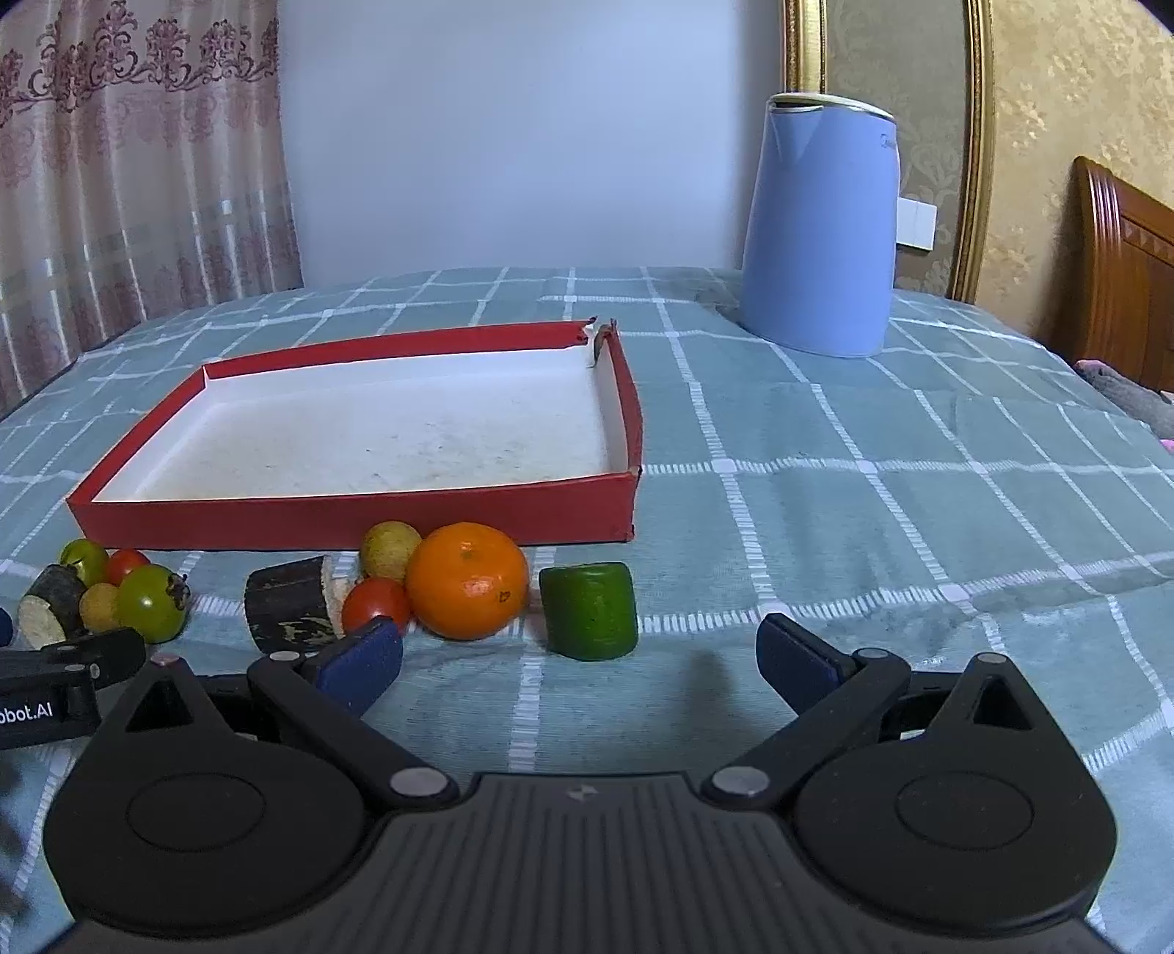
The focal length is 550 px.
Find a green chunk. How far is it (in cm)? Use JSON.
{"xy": [588, 604], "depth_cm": 17.3}
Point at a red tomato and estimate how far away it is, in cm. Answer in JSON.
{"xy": [376, 597], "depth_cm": 18.4}
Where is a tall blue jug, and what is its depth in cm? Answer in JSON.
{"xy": [821, 233], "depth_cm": 38.8}
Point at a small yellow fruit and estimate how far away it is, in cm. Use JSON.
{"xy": [389, 544], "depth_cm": 20.3}
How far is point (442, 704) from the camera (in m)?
0.163
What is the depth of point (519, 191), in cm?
105.8
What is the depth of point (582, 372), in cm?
37.8
